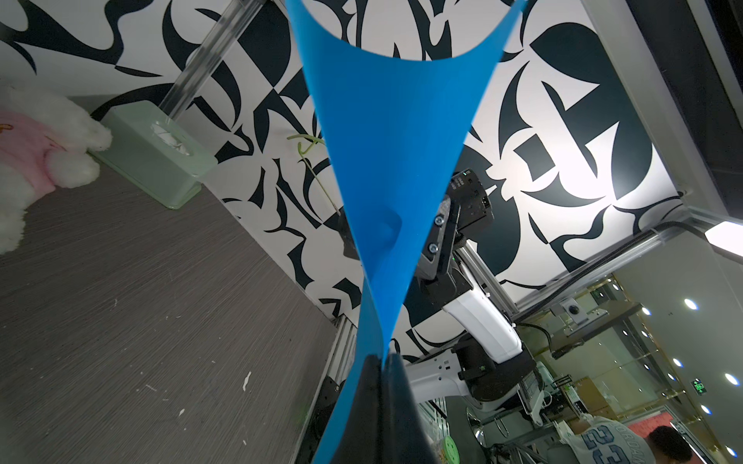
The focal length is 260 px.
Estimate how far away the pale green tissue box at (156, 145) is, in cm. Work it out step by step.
Actual span ≈ 15.6 cm
Endpoints: (131, 182), (174, 121)
Span in pixels = √((174 - 131)² + (182 - 121)²) = 75 px
Depth = focal length · actual span / span in pixels = 260 · 15.6 / 75 = 54.1 cm
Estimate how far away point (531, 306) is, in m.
0.734
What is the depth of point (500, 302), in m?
0.758
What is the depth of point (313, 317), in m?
0.752
